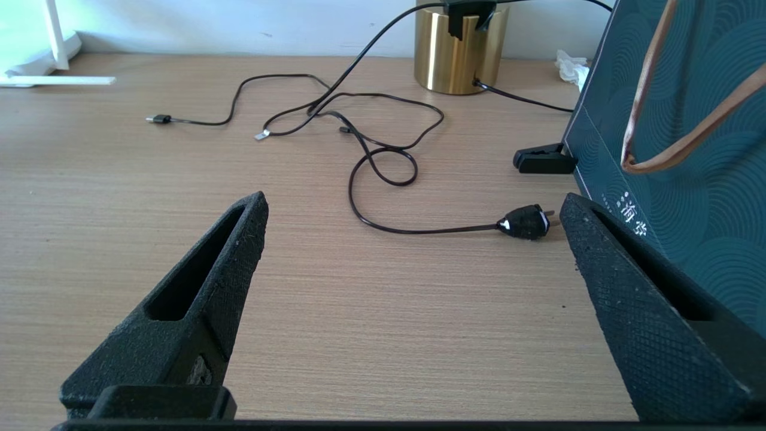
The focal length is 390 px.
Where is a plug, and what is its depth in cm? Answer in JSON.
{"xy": [525, 223], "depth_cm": 34.5}
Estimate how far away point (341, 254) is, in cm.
34.7
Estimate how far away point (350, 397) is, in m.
0.262
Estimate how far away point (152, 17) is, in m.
0.595
